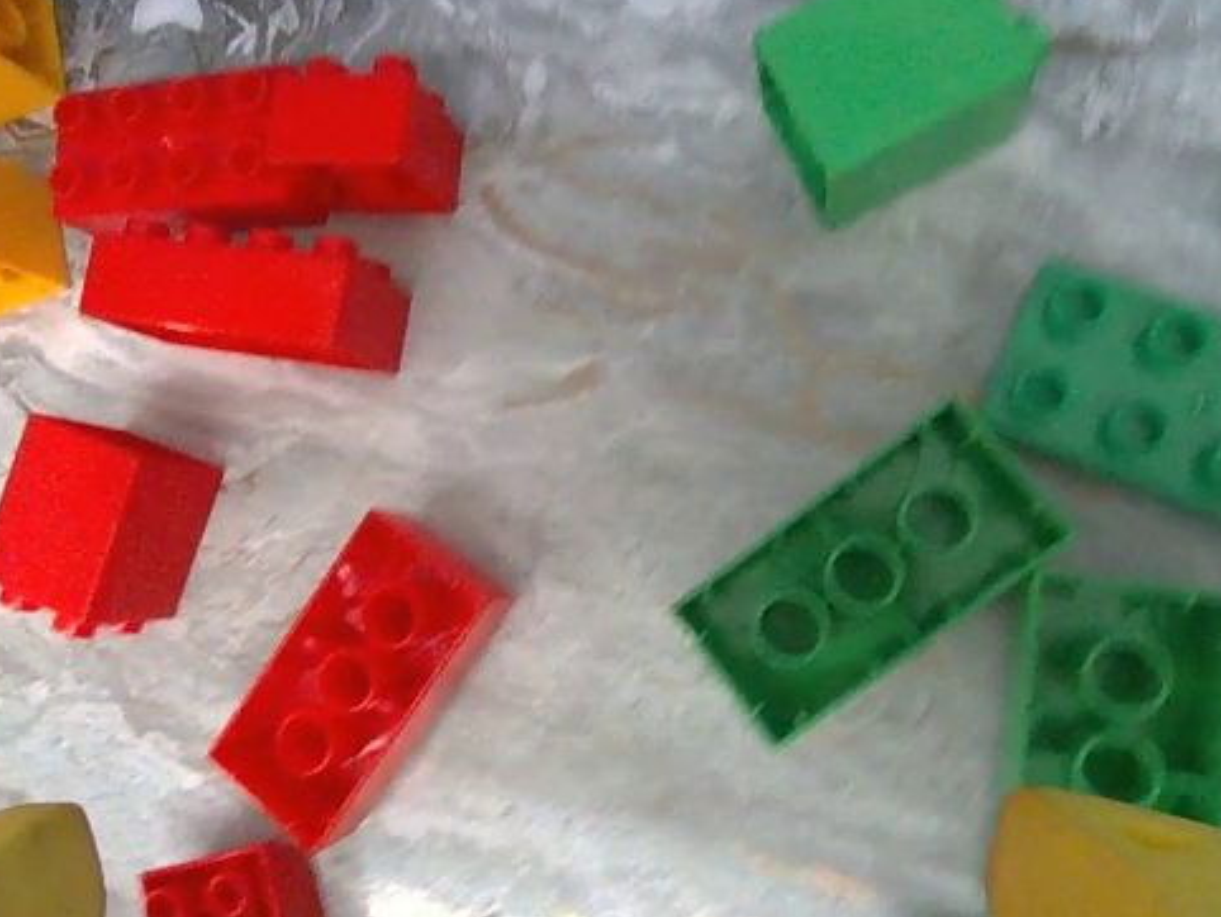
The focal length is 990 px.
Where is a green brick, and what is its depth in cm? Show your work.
Location: (941, 523)
Endpoints: (728, 679), (1020, 465)
Size in the image = √((1020 - 728)² + (679 - 465)²) = 362 px
Real size ≈ 6.3 cm
Distance from the camera = focal length × real size / size in the image = 990 × 6.3 / 362 = 17.2 cm
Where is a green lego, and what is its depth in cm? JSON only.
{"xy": [900, 72], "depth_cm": 17.1}
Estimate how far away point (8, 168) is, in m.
0.24
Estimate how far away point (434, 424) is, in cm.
22.3
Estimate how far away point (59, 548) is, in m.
0.21
